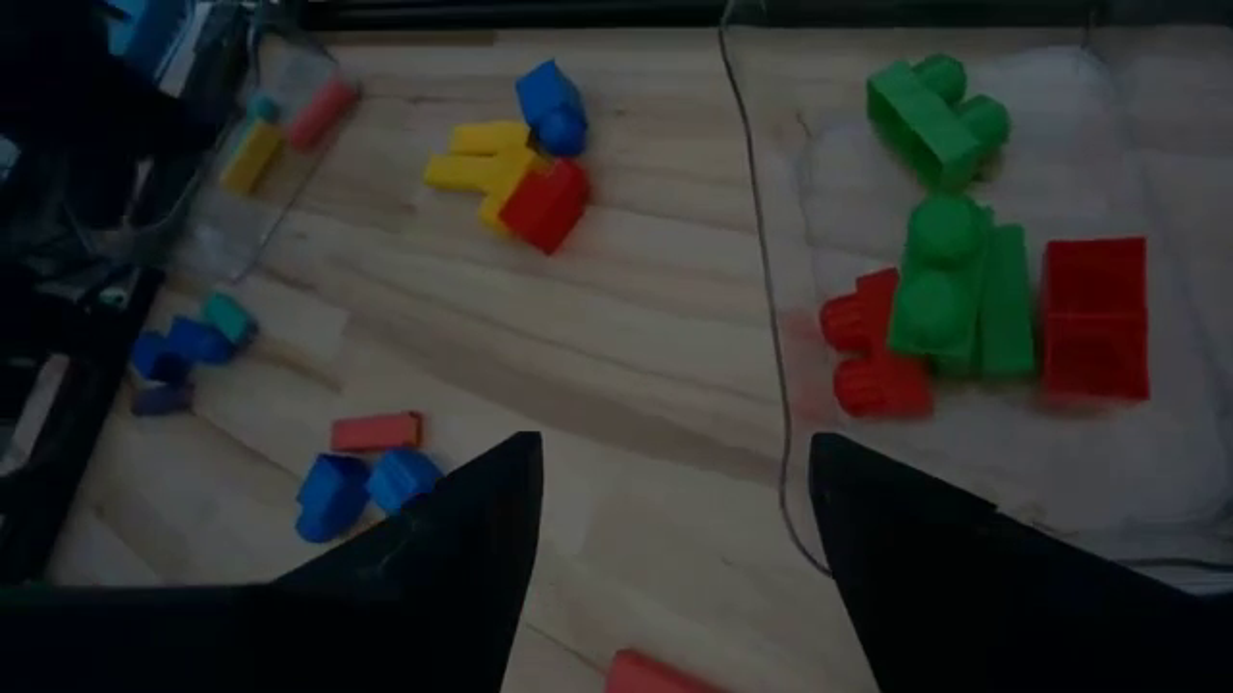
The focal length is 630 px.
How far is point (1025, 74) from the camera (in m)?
0.310
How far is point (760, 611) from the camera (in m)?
0.310
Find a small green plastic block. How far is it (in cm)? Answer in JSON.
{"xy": [944, 131], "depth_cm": 29.0}
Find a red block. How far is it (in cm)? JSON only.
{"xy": [542, 212], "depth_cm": 39.3}
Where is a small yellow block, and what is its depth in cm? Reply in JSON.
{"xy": [255, 153], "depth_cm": 59.1}
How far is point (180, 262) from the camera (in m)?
0.646
